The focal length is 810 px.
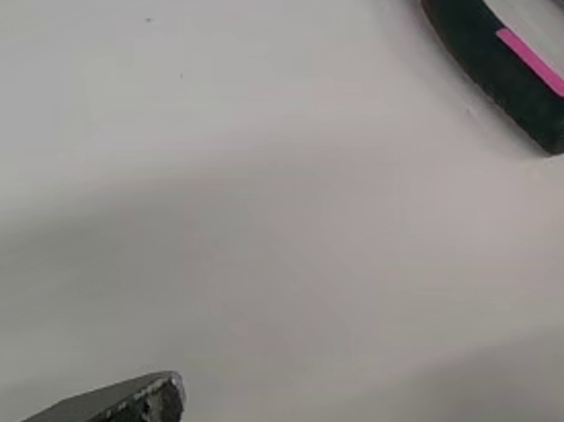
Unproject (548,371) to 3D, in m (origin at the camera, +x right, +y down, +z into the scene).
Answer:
(0.048, 0.029, 0.139)

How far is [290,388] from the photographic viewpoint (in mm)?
138

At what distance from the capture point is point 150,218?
16.3 cm

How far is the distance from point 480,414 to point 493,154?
63 millimetres

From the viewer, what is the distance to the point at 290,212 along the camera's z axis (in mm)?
164

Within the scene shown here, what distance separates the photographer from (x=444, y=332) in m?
0.146

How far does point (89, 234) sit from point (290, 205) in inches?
1.54

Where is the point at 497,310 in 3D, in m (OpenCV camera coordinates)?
(0.041, 0.019, 0.149)

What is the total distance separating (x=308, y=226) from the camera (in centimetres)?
16.2

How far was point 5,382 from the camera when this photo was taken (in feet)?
0.456

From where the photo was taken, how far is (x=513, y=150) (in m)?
0.177

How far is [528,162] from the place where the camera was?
174 millimetres

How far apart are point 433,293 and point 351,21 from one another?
79mm

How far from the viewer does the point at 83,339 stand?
0.145 meters

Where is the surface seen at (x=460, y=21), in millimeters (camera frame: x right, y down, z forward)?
(42, -45, 194)
